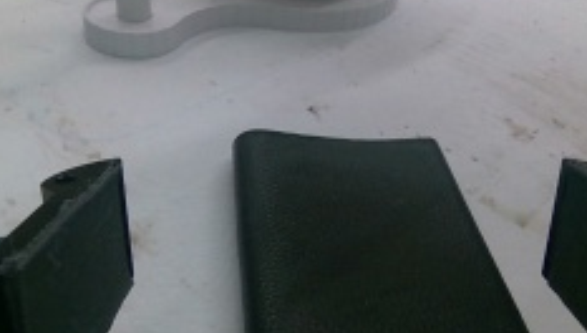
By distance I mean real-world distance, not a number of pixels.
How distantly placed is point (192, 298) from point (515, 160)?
0.186 m

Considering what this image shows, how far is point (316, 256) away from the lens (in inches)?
7.71

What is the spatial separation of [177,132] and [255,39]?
0.363ft

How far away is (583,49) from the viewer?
1.334 feet

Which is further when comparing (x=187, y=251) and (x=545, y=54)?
(x=545, y=54)

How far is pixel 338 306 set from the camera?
0.180 meters

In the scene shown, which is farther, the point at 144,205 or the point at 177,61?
the point at 177,61

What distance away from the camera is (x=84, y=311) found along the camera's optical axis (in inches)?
3.22

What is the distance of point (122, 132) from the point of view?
0.266 m

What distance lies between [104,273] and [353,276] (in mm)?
116

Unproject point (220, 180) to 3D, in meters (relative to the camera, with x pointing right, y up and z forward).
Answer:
(-0.033, -0.006, 0.248)

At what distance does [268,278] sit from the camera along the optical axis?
186 mm

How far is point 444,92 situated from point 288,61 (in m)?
0.097

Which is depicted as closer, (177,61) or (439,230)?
(439,230)

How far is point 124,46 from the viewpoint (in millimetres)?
315

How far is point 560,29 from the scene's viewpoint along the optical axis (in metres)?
0.431

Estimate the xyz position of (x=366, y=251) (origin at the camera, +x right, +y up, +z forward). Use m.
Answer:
(0.027, -0.031, 0.201)

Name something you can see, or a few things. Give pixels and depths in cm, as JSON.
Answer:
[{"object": "white mat", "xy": [575, 46], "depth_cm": 41.0}, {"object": "black case", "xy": [379, 298], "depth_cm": 18.5}]
